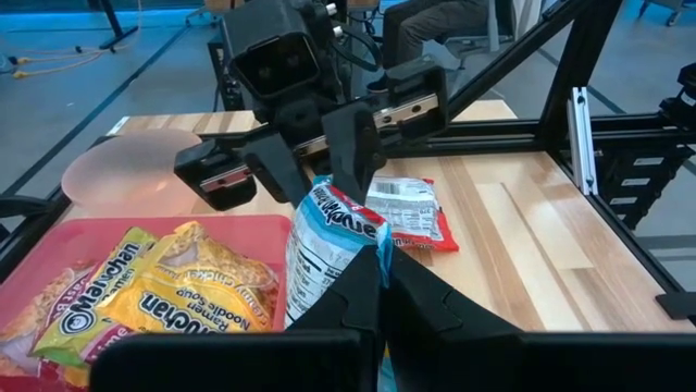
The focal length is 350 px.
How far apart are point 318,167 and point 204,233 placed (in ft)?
0.514

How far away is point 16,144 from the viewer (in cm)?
227.3

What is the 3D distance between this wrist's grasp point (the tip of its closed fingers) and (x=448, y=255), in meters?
0.321

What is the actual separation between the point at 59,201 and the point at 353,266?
552 mm

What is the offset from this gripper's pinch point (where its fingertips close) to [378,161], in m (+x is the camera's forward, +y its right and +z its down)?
(0.130, 0.009, -0.045)

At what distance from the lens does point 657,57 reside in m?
2.981

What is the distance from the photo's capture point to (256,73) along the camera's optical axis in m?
0.202

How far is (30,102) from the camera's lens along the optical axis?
272.5cm

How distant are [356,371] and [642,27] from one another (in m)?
5.003

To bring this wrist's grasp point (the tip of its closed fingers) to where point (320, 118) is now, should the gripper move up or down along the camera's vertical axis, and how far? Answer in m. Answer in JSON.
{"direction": "up", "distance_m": 0.072}

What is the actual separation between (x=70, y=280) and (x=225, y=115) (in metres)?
0.426

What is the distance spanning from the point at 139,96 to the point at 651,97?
3.794 metres

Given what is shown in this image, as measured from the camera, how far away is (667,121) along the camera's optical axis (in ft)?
1.895

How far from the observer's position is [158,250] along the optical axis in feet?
1.041

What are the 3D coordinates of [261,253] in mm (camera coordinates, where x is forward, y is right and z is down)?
(360, -90, 55)

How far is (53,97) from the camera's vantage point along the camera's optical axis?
2.785 meters

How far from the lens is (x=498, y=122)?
597mm

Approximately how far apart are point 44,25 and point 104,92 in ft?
7.759

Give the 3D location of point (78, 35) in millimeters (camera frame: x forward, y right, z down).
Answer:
(3974, -3094, -1871)

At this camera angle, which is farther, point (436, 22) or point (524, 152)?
point (436, 22)

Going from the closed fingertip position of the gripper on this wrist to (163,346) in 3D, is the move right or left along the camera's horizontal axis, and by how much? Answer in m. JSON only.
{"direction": "left", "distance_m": 0.029}

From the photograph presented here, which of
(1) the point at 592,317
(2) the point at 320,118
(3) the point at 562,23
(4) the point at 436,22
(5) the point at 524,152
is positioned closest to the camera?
(2) the point at 320,118

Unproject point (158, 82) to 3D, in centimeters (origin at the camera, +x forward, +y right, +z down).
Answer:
(296.0, -162.4, -99.3)

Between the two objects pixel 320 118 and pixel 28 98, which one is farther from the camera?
pixel 28 98

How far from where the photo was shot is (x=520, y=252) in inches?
16.08

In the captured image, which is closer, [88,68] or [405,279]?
[405,279]

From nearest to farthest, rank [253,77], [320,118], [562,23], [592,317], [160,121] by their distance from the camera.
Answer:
[253,77] → [320,118] → [592,317] → [562,23] → [160,121]
